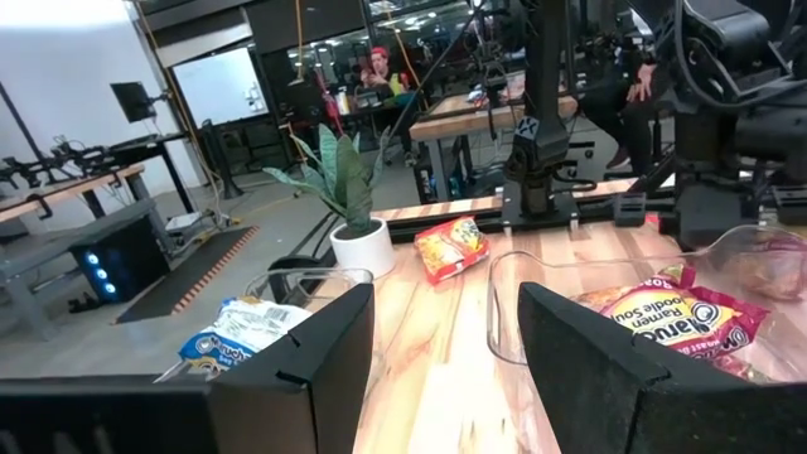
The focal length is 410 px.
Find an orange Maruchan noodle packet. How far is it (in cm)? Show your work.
Position in the image: (452, 246)
Edges: (422, 260), (481, 234)
Apparent span = √((481 - 422)² + (260 - 234)²) = 64 px
True span ≈ 10.9 cm
Depth = focal length · true span / apparent span = 410 · 10.9 / 64 = 69.8 cm
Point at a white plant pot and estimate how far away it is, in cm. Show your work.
Position in the image: (366, 252)
Edges: (337, 257), (392, 243)
Apparent span = √((392 - 337)² + (257 - 243)²) = 57 px
True span ≈ 9.5 cm
Depth = focal length · true span / apparent span = 410 · 9.5 / 57 = 68.3 cm
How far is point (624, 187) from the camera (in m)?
0.775
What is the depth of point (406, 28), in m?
4.474
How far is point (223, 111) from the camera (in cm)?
512.8
